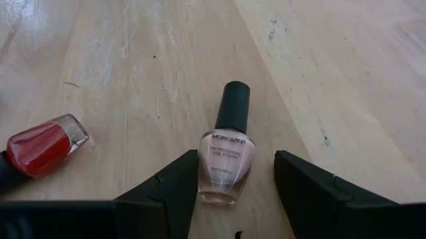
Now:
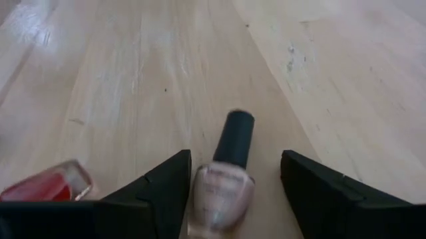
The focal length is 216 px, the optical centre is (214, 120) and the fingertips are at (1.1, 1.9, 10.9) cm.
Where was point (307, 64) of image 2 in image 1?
[287, 34]
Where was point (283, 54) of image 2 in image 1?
[265, 25]
